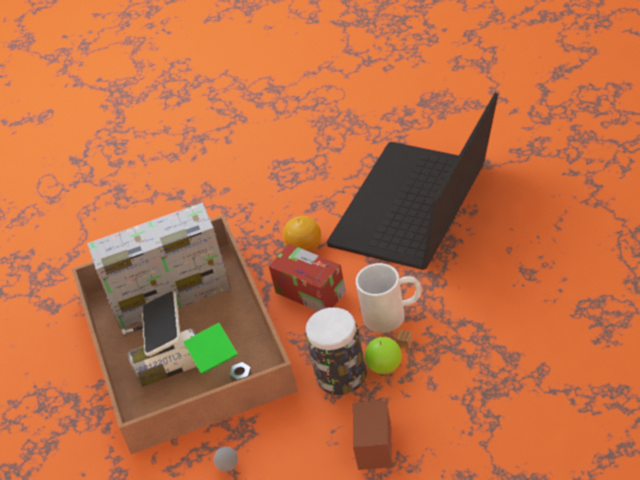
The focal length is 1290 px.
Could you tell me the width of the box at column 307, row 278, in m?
approximately 0.09m

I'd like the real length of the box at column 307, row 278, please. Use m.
approximately 0.14m

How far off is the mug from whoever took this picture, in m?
approximately 2.20m

